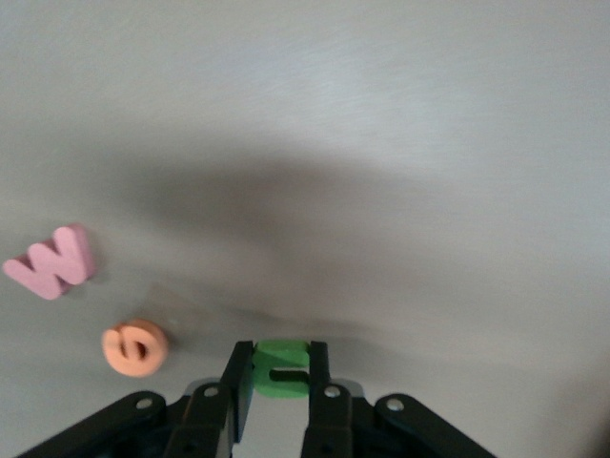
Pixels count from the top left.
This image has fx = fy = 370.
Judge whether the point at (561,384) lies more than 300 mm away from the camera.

nope

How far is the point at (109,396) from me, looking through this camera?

roughly 181 mm

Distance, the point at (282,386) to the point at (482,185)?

roughly 119 mm

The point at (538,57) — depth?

roughly 149 mm

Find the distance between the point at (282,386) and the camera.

roughly 145 mm

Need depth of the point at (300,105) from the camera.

roughly 152 mm

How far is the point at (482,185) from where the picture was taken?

roughly 160 mm

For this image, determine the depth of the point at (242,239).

roughly 164 mm

